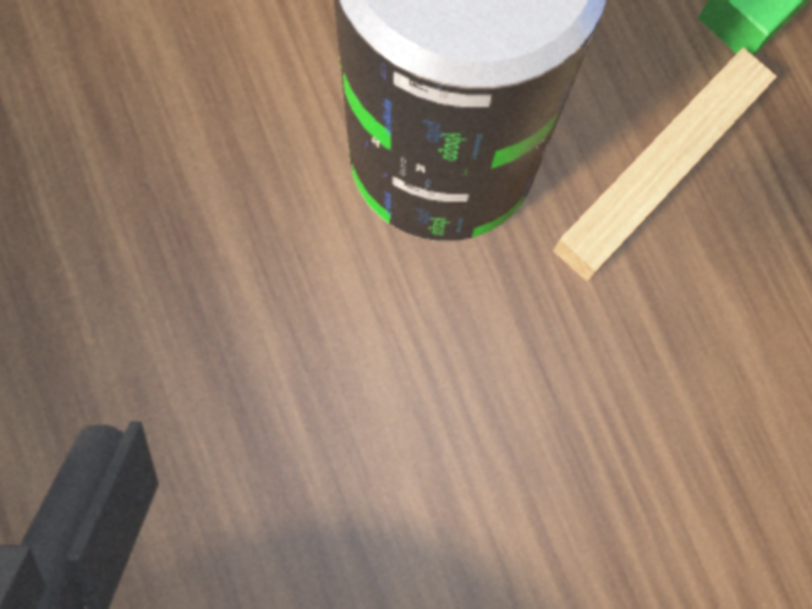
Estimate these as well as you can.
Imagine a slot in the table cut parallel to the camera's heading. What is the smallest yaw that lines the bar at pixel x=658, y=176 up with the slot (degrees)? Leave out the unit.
40
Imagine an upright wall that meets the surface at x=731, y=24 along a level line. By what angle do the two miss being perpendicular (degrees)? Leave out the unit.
90
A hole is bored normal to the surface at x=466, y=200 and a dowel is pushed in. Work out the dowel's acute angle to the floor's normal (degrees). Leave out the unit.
90
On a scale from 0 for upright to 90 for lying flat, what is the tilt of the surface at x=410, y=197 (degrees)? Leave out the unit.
0
